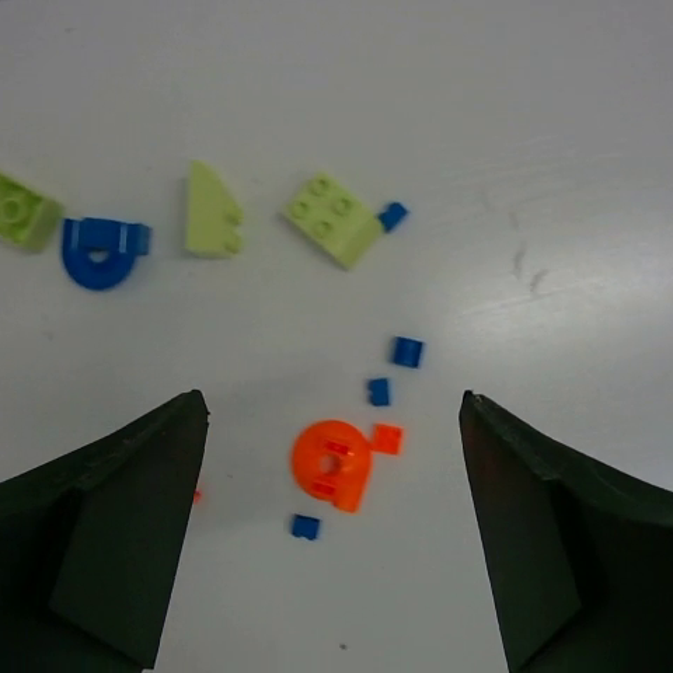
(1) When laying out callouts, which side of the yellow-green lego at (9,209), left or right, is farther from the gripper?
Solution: left
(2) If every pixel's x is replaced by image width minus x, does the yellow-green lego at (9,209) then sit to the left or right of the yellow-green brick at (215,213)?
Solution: right
